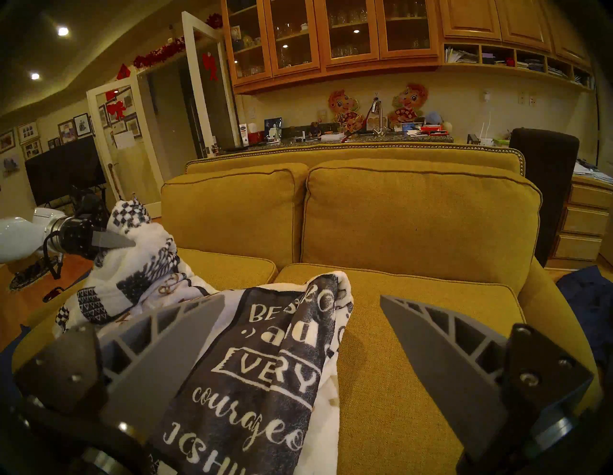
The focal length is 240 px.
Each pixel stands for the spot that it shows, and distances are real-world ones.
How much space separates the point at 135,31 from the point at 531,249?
12.463 ft

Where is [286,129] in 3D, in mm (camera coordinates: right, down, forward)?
(-155, -1016, 2196)

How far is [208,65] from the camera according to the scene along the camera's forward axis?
1899mm

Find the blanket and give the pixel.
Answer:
[265,371]

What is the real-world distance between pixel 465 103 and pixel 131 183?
167.02 inches

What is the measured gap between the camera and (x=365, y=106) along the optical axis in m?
1.925

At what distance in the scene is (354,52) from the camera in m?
1.578

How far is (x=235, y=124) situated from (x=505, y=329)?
8.528 ft

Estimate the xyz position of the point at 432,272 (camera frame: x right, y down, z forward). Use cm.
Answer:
(31.2, 8.9, 53.4)

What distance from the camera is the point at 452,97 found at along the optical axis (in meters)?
1.623

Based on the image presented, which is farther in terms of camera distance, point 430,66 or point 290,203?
point 430,66

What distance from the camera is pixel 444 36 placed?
4.101ft

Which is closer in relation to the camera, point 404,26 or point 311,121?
point 404,26

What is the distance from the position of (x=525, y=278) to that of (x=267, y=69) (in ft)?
7.041

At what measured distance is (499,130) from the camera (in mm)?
1570

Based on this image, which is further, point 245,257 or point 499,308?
point 245,257

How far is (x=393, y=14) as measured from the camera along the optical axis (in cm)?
134.1

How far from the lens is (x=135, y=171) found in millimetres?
3205
